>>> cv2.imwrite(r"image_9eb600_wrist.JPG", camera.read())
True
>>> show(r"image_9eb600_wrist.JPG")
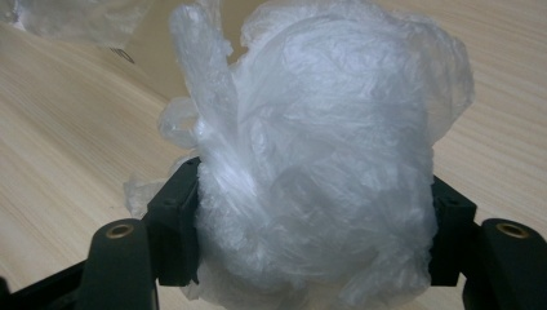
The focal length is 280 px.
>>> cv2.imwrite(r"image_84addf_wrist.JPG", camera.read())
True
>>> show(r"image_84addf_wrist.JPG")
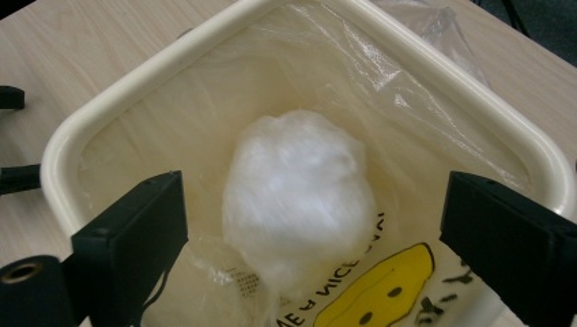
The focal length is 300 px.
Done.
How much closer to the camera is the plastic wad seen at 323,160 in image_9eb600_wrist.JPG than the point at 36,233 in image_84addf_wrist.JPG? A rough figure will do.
183 mm
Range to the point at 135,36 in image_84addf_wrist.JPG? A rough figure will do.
324 mm
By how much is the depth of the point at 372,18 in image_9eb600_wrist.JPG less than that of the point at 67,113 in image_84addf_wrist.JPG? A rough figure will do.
208 mm
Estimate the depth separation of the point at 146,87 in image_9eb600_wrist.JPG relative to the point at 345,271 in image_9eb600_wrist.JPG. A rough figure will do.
173 mm
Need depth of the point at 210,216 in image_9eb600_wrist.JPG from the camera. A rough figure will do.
75 mm
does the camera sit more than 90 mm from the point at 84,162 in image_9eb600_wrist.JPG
yep
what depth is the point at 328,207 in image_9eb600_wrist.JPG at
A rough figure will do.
66 mm
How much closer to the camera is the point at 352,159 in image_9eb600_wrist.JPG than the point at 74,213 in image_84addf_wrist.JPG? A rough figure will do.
40 mm
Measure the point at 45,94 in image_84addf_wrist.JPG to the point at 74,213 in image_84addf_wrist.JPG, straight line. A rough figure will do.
273 mm
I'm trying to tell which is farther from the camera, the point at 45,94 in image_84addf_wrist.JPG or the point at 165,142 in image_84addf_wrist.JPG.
the point at 45,94 in image_84addf_wrist.JPG
